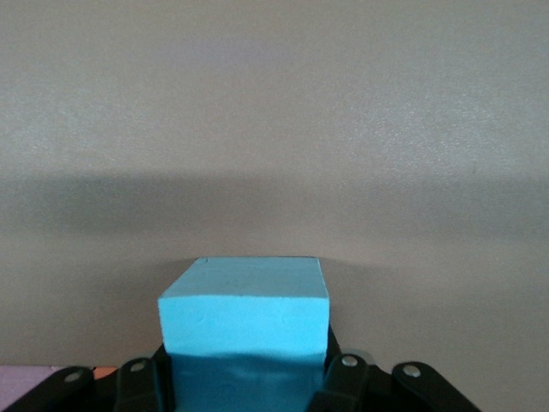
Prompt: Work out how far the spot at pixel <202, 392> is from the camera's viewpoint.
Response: Approx. 0.116 m.

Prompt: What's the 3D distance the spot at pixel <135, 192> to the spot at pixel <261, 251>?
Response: Approx. 0.071 m.

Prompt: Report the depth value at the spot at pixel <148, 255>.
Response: Approx. 0.172 m.

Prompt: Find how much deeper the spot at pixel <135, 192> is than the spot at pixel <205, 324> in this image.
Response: Approx. 0.057 m.

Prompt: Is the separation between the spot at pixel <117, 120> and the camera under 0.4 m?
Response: Yes.

